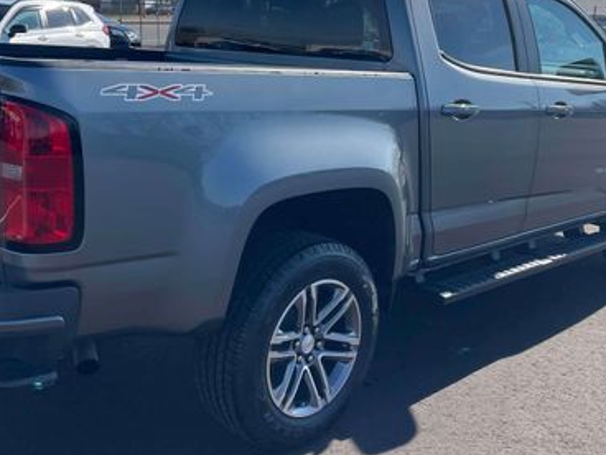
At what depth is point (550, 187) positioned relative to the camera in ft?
15.5

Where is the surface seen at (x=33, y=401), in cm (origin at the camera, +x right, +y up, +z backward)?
(-124, -80, -374)

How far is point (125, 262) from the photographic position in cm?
266

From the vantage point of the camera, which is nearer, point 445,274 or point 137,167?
point 137,167

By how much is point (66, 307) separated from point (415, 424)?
1822mm

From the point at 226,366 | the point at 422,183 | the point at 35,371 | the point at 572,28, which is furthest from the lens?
the point at 572,28

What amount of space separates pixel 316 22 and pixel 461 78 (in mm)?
770

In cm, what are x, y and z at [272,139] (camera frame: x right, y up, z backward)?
(-11, 33, -300)

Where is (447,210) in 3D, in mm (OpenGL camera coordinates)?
(696, 86, -3986)

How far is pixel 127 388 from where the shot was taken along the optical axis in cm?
393

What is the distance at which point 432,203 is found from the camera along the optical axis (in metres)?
3.87

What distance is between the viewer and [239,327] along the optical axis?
3109mm

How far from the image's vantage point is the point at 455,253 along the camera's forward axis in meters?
4.15

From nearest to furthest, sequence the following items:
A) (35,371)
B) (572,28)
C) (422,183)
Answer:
(35,371) → (422,183) → (572,28)

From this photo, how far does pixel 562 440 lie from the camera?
3.65m

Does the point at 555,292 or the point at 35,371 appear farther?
the point at 555,292

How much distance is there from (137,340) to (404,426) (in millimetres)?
1601

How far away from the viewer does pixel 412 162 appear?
3.69 metres

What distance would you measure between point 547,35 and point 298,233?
2.25 m

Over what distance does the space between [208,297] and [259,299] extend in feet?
0.90

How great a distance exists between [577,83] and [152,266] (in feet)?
10.3

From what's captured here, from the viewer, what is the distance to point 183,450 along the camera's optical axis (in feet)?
11.2

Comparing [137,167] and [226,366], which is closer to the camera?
[137,167]
